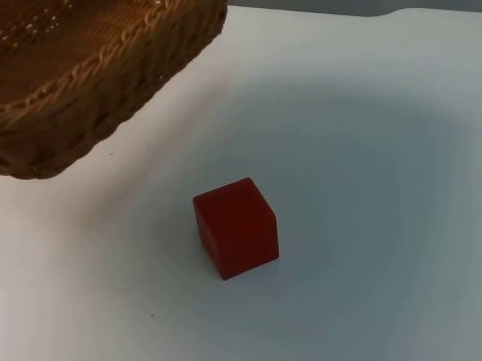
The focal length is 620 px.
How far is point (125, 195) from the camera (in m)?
0.552
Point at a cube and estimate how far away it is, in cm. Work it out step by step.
Pixel: (237, 228)
Edges: (221, 187), (254, 267)
Size in pixels = sqrt((254 - 221)**2 + (267 - 187)**2) = 87 px
Physical size ~ 6.9 cm
Depth = focal length * physical size / size in pixels = 620 * 6.9 / 87 = 49.2 cm
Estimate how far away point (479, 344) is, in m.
0.452
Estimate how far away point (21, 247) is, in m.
0.511
